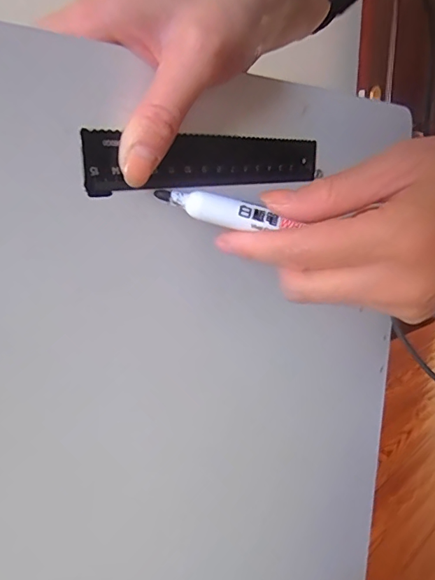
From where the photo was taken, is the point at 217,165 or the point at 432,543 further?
the point at 432,543

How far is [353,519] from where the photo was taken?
0.594m

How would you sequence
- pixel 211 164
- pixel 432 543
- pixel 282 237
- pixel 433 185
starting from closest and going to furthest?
pixel 433 185, pixel 282 237, pixel 211 164, pixel 432 543

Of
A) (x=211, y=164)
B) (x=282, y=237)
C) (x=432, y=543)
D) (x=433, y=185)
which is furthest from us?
(x=432, y=543)

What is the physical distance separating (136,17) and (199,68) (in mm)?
32

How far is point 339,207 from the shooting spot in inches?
7.75

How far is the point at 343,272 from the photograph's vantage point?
190mm

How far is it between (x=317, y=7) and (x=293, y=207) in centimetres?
16.6

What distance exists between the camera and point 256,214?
20.6 centimetres

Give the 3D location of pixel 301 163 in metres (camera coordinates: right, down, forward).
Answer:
(0.051, -0.078, 0.280)

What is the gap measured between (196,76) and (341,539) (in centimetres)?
59.1

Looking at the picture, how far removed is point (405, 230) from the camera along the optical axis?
168 millimetres

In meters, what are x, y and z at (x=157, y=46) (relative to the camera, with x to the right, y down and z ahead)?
(-0.025, -0.101, 0.188)

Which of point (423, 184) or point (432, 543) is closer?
point (423, 184)

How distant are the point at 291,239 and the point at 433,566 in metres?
0.932

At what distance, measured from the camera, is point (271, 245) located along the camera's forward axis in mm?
195

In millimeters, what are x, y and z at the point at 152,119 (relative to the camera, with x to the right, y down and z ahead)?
(-26, -69, 186)

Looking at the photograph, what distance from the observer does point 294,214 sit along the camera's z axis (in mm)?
203

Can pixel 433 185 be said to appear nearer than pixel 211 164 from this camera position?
Yes

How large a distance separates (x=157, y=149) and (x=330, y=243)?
8.2 centimetres

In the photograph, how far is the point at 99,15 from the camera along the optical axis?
179 mm

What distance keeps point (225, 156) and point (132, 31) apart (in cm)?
7.4

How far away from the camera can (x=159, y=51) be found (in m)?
0.189
